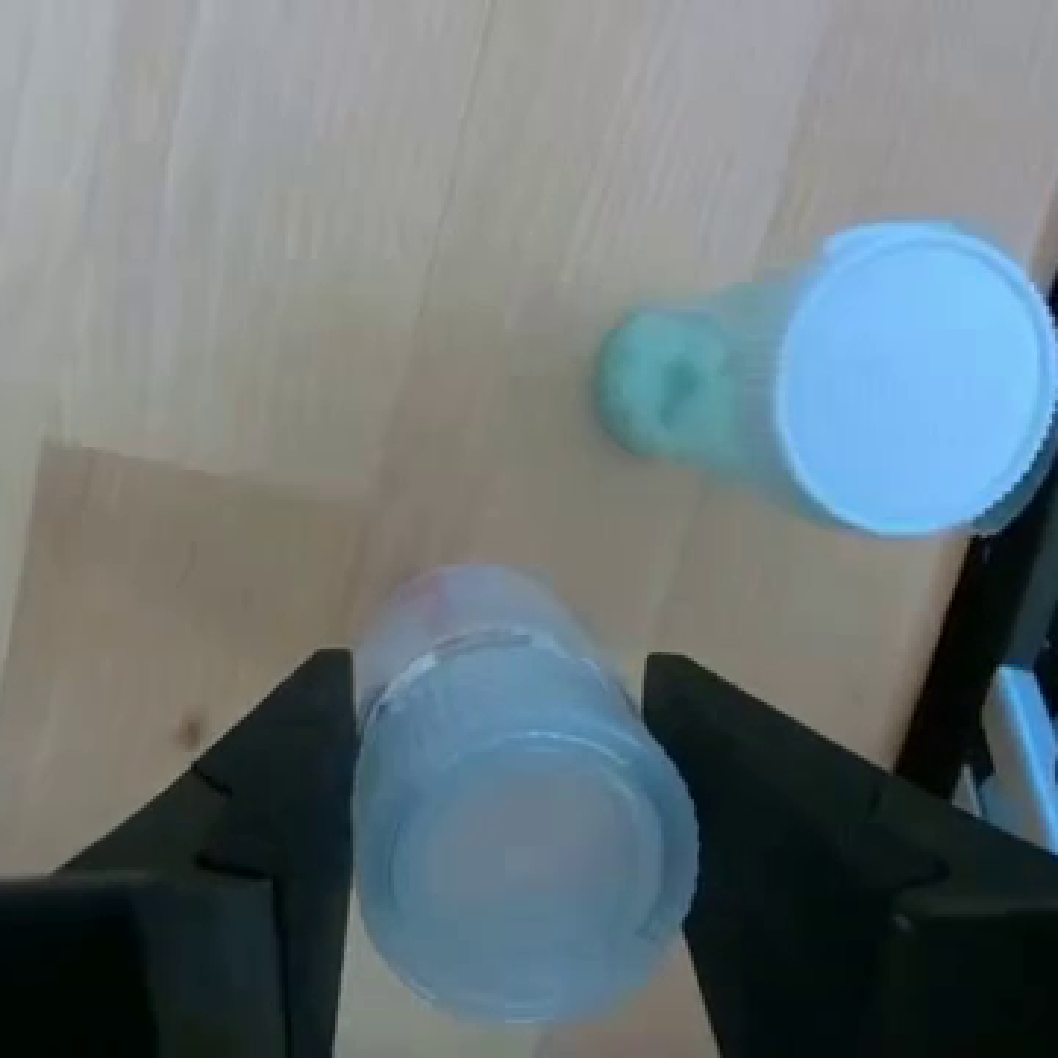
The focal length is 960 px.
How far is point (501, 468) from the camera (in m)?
0.140
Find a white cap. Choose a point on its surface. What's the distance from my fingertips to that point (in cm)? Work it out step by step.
Where the fingertips would meet: at (508, 704), depth: about 11.0 cm
White cap: at (918, 386), depth: about 7.9 cm
Ahead = object depth - fingertip depth = 7.9 - 11.0 = -3.1 cm
Right of the fingertips: about 3.1 cm
Down from the fingertips: about -3.2 cm
Distance = sqrt(ahead^2 + right^2 + down^2) = sqrt((-3.1)^2 + 3.1^2 + (-3.2)^2) = 5.4 cm
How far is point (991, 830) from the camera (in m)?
0.065
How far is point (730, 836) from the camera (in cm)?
7.9
